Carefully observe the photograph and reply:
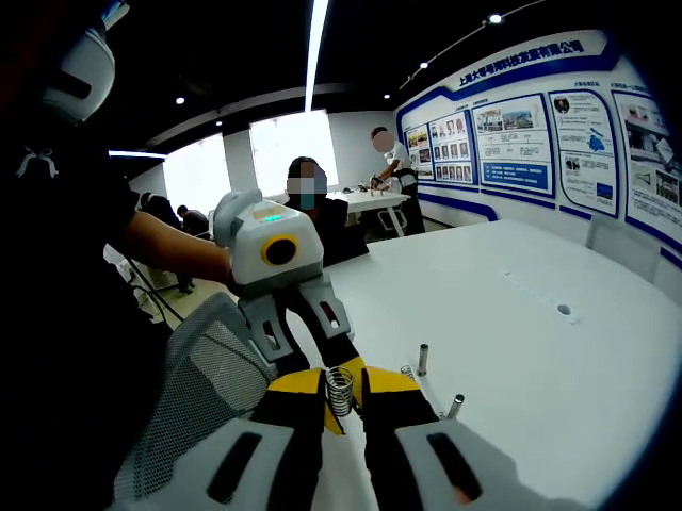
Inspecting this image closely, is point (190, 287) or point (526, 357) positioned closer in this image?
point (526, 357)

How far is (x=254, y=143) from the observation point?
4.073m

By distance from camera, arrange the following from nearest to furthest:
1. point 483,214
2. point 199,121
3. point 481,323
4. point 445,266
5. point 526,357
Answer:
1. point 526,357
2. point 481,323
3. point 445,266
4. point 483,214
5. point 199,121

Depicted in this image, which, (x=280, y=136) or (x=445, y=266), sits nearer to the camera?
(x=445, y=266)

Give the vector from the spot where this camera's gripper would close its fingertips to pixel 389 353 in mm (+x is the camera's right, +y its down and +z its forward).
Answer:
(72, 93, 230)

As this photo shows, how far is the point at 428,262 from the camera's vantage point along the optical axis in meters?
0.669

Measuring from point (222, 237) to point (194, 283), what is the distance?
373.1cm

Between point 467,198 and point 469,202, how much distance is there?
7.7cm

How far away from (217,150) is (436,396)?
214.96 inches

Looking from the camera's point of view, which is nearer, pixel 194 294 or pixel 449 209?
pixel 194 294

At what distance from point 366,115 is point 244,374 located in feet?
17.299

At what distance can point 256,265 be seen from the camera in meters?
0.157

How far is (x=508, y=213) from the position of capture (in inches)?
83.73

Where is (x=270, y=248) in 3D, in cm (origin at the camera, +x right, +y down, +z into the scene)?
(-5.3, -1.0, 15.2)

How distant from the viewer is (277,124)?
13.162ft

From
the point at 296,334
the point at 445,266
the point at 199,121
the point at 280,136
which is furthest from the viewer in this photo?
the point at 280,136

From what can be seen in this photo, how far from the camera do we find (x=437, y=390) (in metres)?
0.265

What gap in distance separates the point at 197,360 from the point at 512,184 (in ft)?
9.532

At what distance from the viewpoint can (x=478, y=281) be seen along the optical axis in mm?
511

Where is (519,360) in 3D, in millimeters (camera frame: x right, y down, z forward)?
(287, 160, 260)

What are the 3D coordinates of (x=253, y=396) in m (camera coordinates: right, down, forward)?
(-0.154, 0.224, 0.306)

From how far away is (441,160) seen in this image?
10.546 ft

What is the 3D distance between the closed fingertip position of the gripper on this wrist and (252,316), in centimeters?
9.1

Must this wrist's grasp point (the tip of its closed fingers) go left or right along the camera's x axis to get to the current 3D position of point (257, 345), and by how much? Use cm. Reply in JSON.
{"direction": "left", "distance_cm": 7.0}

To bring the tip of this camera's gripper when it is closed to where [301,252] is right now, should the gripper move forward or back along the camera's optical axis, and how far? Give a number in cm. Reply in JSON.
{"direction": "forward", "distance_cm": 4.5}

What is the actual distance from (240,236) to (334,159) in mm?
4860

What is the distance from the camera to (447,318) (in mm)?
410
